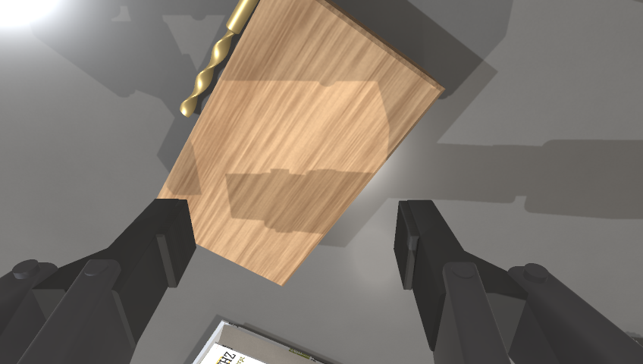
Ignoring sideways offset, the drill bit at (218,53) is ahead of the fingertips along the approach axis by 0.045 m.
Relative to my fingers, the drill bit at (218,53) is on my left.
